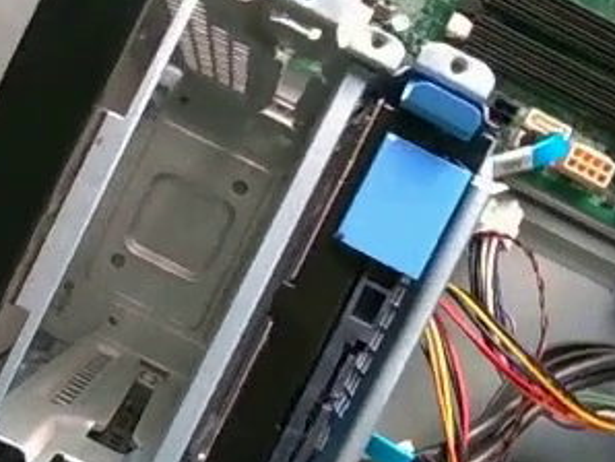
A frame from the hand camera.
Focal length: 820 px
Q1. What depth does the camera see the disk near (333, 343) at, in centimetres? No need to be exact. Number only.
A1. 18

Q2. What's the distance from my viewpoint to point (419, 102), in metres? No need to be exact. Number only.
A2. 0.17

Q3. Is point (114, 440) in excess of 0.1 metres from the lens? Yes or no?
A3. Yes.

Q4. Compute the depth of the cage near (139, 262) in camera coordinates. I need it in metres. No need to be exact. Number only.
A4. 0.33

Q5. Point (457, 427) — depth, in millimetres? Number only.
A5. 269

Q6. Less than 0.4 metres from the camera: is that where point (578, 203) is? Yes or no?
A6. Yes.

